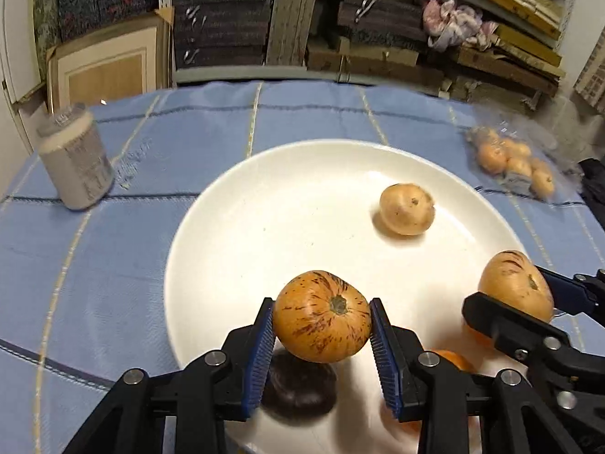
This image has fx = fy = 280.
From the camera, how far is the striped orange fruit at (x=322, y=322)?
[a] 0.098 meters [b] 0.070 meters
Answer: [a]
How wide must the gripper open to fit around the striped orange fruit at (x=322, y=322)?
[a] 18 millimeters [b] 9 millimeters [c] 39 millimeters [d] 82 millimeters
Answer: [c]
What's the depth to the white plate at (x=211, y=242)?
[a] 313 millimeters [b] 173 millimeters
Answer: [b]
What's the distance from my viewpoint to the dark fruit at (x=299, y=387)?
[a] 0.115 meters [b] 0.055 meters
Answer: [a]
